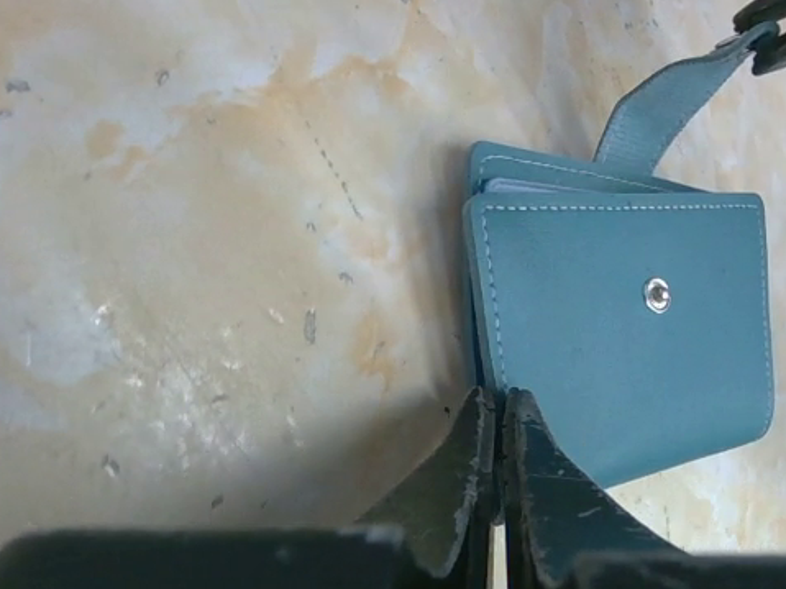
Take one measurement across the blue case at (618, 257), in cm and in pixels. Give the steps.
Real size ≈ 9.5 cm
Endpoints: (618, 106), (620, 482)
Size in the image = √((620 − 618)² + (482 − 106)²) = 376 px
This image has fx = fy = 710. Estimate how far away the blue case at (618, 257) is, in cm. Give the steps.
Distance from the camera = focal length × real size / size in the image = 710 × 9.5 / 376 = 17.9 cm
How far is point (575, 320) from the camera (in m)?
0.162
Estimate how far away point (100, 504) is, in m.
0.102
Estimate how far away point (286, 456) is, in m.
0.124
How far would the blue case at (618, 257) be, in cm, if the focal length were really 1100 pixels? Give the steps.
Distance from the camera = focal length × real size / size in the image = 1100 × 9.5 / 376 = 27.8 cm
